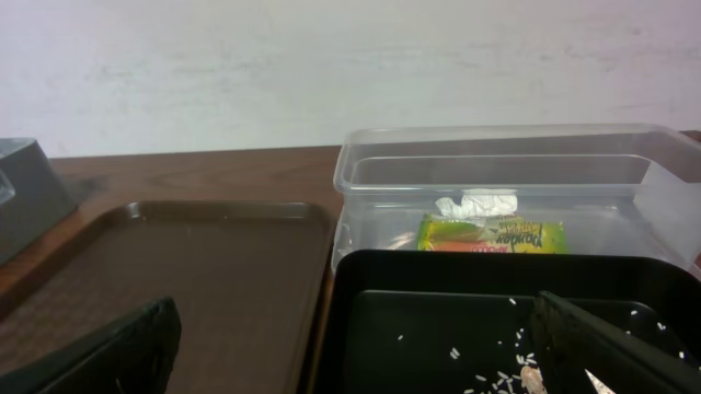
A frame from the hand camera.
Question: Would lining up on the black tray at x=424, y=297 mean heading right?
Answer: yes

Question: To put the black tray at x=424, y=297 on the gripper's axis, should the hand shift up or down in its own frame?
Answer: down

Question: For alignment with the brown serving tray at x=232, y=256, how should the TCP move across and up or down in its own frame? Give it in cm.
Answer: left: 12.3 cm, down: 14.4 cm

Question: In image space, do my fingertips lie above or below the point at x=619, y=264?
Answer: below

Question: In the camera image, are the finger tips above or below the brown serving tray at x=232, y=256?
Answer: below

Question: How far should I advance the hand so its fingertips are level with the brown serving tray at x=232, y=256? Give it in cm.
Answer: 24.3 cm

